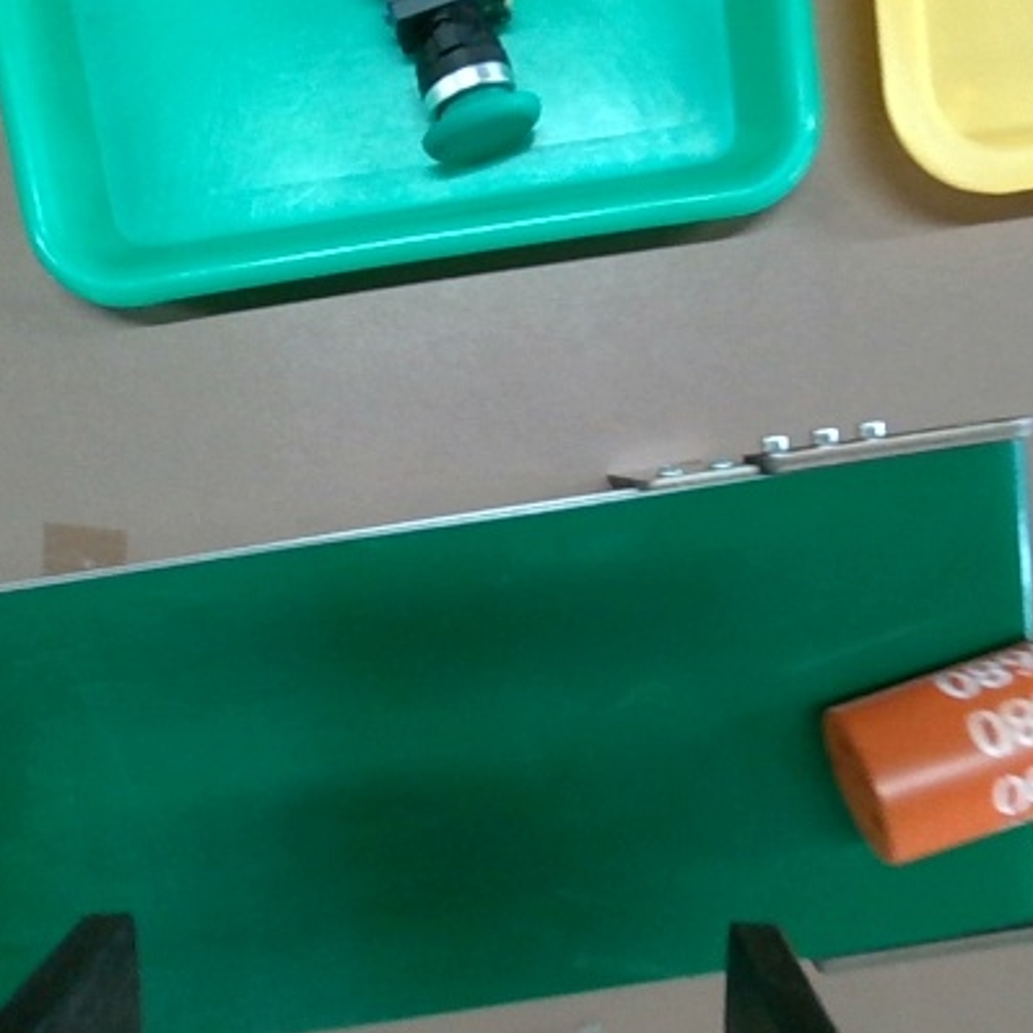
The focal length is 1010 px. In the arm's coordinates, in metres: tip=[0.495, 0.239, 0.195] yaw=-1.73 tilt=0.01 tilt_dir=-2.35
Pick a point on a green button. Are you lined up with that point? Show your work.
Green button: pixel (463, 73)
Where the gripper would land: (463, 734)
Offset right in the picture ≈ 0.003 m
Offset up in the picture ≈ 0.196 m
Picture right, in the arm's axes = (cos(yaw), sin(yaw)) = (cos(-1.73), sin(-1.73)) = (-0.159, -0.987)
Picture up, in the arm's axes = (-sin(yaw), cos(yaw)) = (0.987, -0.159)
Move = offset right × picture right + offset up × picture up = 0.003 × (-0.159, -0.987) + 0.196 × (0.987, -0.159) = (0.193, -0.034) m
Goal = tip + move = (0.495, 0.239) + (0.193, -0.034) = (0.688, 0.205) m
Distance to move = √(0.193² + (-0.034)²) = 0.196 m
Lined up (within 0.02 m)? 0.196 ≥ 0.02, so no
